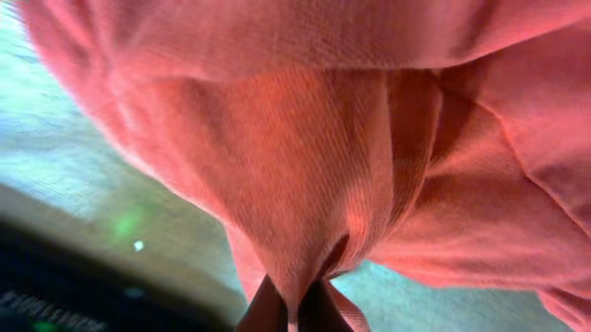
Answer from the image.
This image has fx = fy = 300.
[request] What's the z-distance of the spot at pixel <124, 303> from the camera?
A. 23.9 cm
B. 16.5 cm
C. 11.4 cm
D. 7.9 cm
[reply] B
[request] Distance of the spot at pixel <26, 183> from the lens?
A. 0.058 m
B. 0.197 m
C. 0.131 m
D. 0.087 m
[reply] C
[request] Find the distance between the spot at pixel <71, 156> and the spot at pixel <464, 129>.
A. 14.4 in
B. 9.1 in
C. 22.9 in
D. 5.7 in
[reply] D
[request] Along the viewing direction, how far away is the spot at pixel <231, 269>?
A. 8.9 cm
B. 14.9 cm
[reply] B
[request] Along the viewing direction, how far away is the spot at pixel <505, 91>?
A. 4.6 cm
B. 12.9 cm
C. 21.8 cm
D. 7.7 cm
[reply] D
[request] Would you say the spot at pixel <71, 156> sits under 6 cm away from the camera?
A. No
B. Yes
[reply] A
